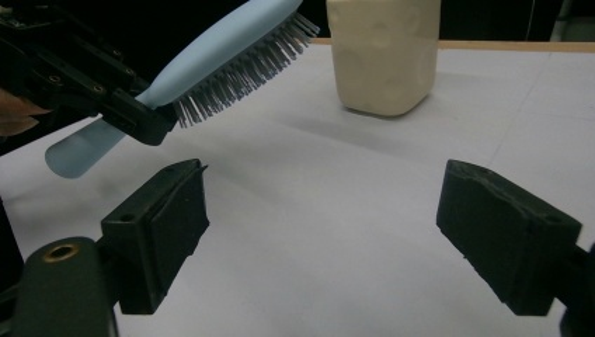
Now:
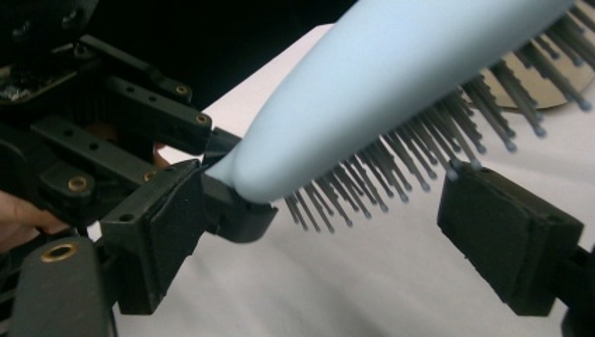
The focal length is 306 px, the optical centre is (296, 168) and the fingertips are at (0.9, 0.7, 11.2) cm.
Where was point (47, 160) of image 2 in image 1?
[37, 62]
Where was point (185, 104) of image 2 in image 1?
[120, 61]
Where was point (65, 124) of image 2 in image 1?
[44, 49]
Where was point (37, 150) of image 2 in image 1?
[32, 55]
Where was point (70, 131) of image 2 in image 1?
[48, 53]
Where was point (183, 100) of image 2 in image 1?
[118, 58]
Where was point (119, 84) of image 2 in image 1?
[76, 38]
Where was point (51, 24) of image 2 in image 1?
out of view
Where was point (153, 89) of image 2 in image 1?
[99, 47]
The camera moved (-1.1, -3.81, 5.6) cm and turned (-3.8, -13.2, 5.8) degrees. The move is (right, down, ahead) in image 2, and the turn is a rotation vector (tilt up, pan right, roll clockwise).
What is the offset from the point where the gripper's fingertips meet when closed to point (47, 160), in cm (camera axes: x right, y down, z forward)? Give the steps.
In image 1: (37, 62)
Lens distortion: small
Corrected for the turn = (37, 62) rotated by (3.8, 13.2, -5.8) degrees = (127, 77)
Parallax in y = 77 - 160 = -83 px
Pixels from centre = 77 - 168 = -91 px
Depth = (focal length * move down - pixels from centre * move ahead) / parallax = (306 * (-3.81) - (-91) * 5.6) / (-83) = (-1165.86 - (-509.6)) / (-83) = -656.26 / (-83) = 7.9 cm
Right of the camera = (x - centre x) * depth / focal length = (47 - 296) * 7.9 / 306 = -6.4 cm
Down from the camera = (y - centre y) * depth / focal length = (160 - 168) * 7.9 / 306 = -0.2 cm
From the fingertips = (right, down, depth) - fingertips = (-6.4, -0.2, 7.9) - (0.9, 0.7, 11.2) = (-7.3, -0.9, -3.3) cm
Between the fingers? no
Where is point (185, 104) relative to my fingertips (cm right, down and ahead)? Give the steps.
In image 1: (120, 61)
Lens distortion: small
Corrected for the turn = (120, 61) rotated by (3.8, 13.2, -5.8) degrees = (192, 63)
Parallax in y = 63 - 104 = -41 px
Pixels from centre = 63 - 168 = -105 px
Depth = (focal length * move down - pixels from centre * move ahead) / parallax = (306 * (-3.81) - (-105) * 5.6) / (-41) = (-1165.86 - (-588)) / (-41) = -577.86 / (-41) = 14.1 cm
Right of the camera = (x - centre x) * depth / focal length = (185 - 296) * 14.1 / 306 = -5.1 cm
Down from the camera = (y - centre y) * depth / focal length = (104 - 168) * 14.1 / 306 = -2.9 cm
From the fingertips = (right, down, depth) - fingertips = (-5.1, -2.9, 14.1) - (0.9, 0.7, 11.2) = (-6.0, -3.6, 2.9) cm
Between the fingers? no
